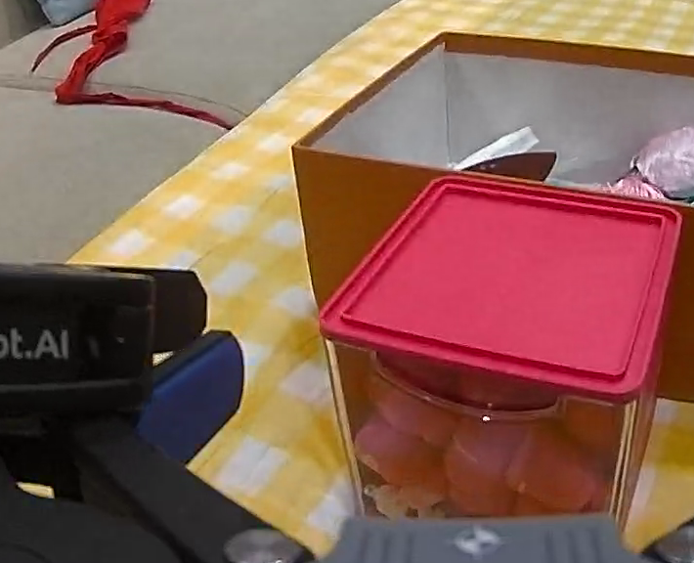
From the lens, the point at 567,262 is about 28 centimetres away.
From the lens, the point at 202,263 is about 52 centimetres away.
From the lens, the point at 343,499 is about 34 centimetres away.
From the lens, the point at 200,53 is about 93 centimetres away.
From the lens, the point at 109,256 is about 54 centimetres away.
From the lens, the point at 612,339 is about 24 centimetres away.
